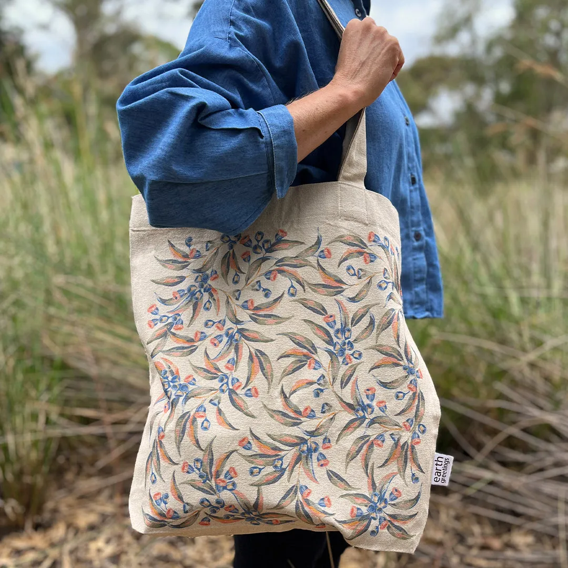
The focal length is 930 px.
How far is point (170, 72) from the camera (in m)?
1.182
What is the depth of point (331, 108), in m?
1.230
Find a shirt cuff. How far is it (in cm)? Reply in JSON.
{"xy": [279, 146], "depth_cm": 118.6}
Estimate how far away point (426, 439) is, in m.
1.285
